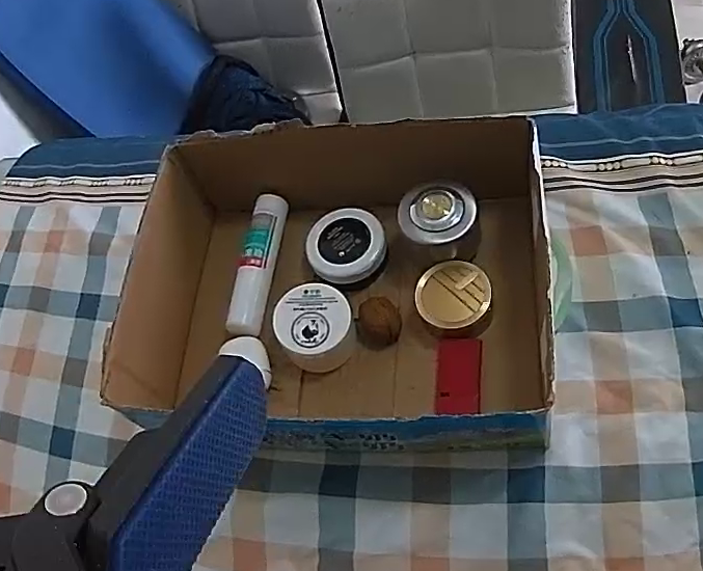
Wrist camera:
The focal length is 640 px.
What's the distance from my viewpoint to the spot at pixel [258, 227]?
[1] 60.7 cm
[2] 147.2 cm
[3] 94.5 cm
[1]
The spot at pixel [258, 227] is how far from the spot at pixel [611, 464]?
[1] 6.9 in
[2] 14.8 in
[2]
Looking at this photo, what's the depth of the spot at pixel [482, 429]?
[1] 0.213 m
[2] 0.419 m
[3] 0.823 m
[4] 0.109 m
[2]
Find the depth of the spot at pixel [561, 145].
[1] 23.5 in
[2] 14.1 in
[1]
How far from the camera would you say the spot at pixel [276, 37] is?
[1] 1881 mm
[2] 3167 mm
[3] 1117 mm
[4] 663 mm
[3]
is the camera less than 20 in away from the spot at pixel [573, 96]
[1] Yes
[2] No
[2]
